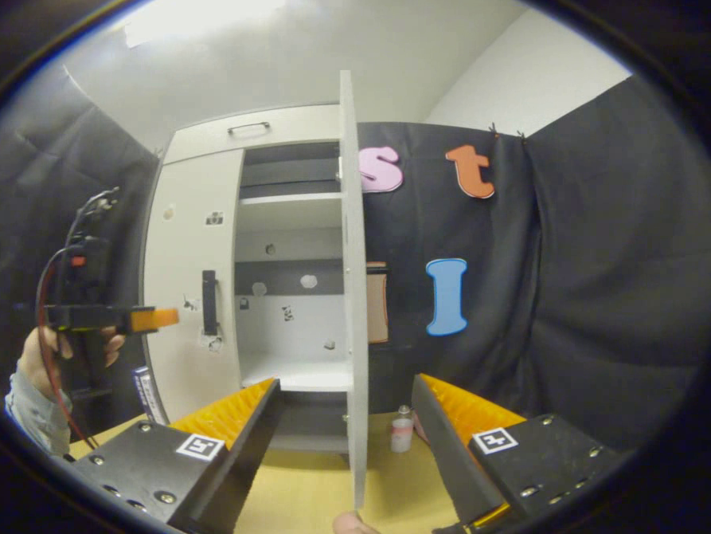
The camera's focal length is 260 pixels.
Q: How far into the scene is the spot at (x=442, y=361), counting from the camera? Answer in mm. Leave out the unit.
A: 721
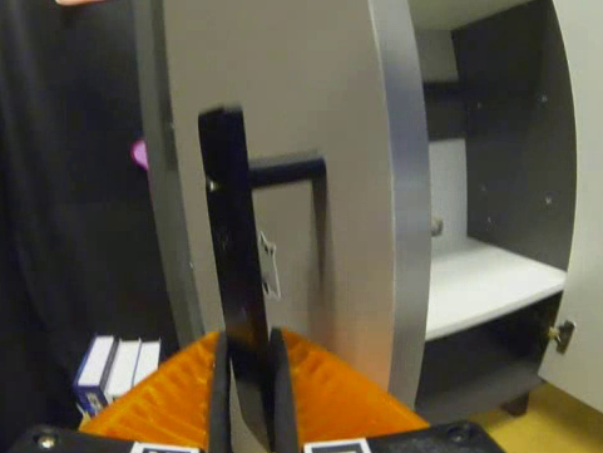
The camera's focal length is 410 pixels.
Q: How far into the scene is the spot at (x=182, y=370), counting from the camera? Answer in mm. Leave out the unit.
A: 120
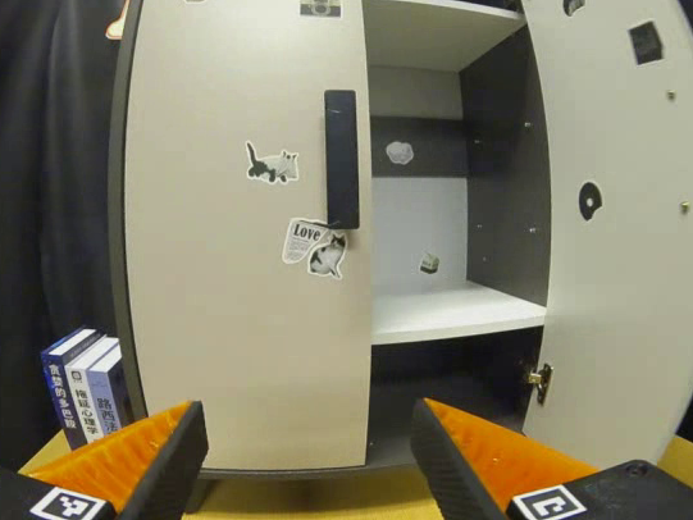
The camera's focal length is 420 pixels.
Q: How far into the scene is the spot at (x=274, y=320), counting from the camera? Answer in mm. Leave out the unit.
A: 398
